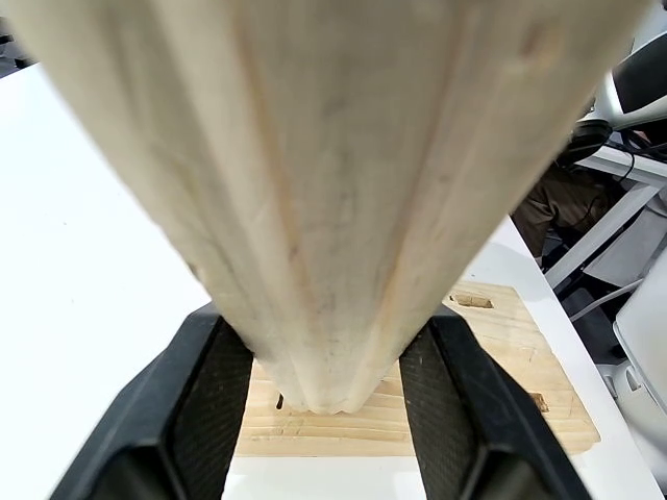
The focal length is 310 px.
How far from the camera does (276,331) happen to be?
0.07 metres

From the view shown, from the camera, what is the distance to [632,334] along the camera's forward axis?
244 millimetres

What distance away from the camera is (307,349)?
73mm

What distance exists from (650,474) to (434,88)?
0.33 meters

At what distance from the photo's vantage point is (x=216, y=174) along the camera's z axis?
5.5 cm

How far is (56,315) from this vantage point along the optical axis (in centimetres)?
18.4

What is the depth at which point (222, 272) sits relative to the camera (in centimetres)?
6.2

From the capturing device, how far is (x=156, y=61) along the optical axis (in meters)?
0.05

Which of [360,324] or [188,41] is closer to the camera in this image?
[188,41]

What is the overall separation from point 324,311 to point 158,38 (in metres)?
0.05

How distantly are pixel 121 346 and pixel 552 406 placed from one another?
26.5 cm

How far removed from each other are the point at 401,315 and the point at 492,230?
26 mm

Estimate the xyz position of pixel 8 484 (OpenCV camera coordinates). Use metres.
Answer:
(-0.139, 0.091, 0.129)

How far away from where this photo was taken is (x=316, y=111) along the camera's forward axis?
0.163 ft

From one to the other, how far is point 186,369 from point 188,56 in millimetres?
51

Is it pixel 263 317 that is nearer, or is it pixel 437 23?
pixel 437 23

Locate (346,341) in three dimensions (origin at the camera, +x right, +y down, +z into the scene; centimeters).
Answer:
(0.3, 1.5, 7.1)

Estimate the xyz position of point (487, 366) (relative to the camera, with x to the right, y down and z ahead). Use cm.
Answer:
(2.9, 1.8, 6.0)

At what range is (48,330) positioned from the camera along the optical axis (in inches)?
7.00

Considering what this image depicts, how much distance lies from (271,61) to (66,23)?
0.115ft

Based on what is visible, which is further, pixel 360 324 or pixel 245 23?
pixel 360 324
